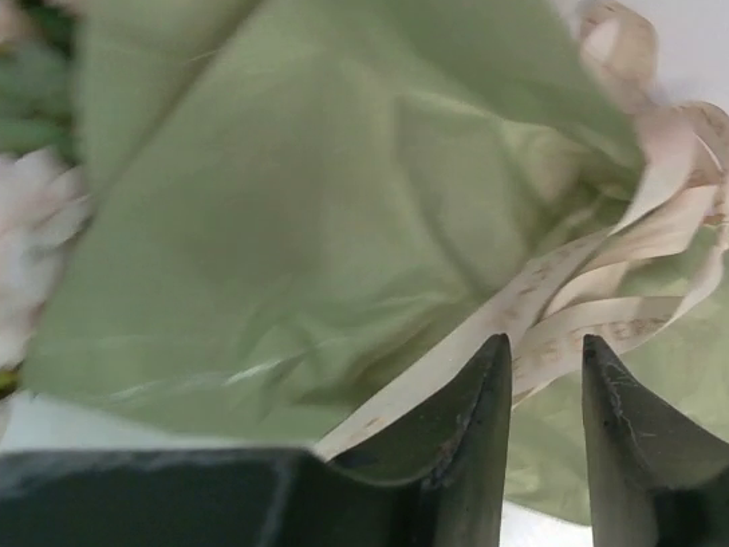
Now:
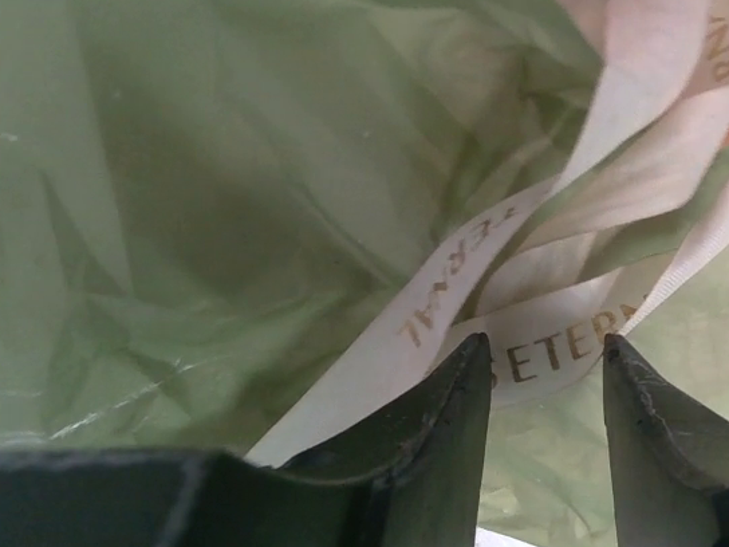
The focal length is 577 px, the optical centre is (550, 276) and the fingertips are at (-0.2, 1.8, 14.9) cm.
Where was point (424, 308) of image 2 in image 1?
[511, 306]
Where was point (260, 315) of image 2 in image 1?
[389, 308]
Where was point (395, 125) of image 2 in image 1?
[503, 192]
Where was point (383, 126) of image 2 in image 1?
[495, 192]
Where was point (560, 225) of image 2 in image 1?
[612, 256]
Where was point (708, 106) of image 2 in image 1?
[698, 195]
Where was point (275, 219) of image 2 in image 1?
[410, 244]
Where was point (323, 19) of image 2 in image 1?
[466, 123]
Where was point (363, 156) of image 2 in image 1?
[476, 209]
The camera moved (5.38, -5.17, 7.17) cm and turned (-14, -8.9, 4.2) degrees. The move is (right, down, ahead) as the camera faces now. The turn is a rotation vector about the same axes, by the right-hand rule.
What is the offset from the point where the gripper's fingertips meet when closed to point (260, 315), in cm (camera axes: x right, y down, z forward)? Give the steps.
Match in image 1: (389, 308)
Lens distortion: small
Without the rotation = (389, 308) rotated by (14, 8.9, -4.2) degrees = (479, 175)
Shift in x = 479 − 260 = 219 px
Pixels from centre = 479 − 550 = -71 px
Depth = (focal length × move right − pixels from centre × move ahead) ÷ shift = (577 × 5.38 − (-71) × 7.17) ÷ 219 = (3104.26 − (-509.07)) ÷ 219 = 3613.33 ÷ 219 = 16.5 cm
Right of the camera = (x − centre x) × depth ÷ focal length = (260 − 550) × 16.5 ÷ 577 = -8.3 cm
Down from the camera = (y − centre y) × depth ÷ focal length = (315 − 276) × 16.5 ÷ 577 = 1.1 cm
Offset = (right, down, depth) − fingertips = (-8.3, 1.1, 16.5) − (-0.2, 1.8, 14.9) = (-8.1, -0.7, 1.6) cm
Between the fingers? no
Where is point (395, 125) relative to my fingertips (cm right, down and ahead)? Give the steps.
Match in image 1: (503, 192)
Lens distortion: small
Without the rotation = (503, 192) rotated by (14, 8.9, -4.2) degrees = (581, 40)
Shift in x = 581 − 395 = 186 px
Pixels from centre = 581 − 550 = 31 px
Depth = (focal length × move right − pixels from centre × move ahead) ÷ shift = (577 × 5.38 − 31 × 7.17) ÷ 186 = (3104.26 − 222.27) ÷ 186 = 2881.99 ÷ 186 = 15.5 cm
Right of the camera = (x − centre x) × depth ÷ focal length = (395 − 550) × 15.5 ÷ 577 = -4.2 cm
Down from the camera = (y − centre y) × depth ÷ focal length = (125 − 276) × 15.5 ÷ 577 = -4.1 cm
Offset = (right, down, depth) − fingertips = (-4.2, -4.1, 15.5) − (-0.2, 1.8, 14.9) = (-4.0, -5.9, 0.6) cm
Between the fingers? no
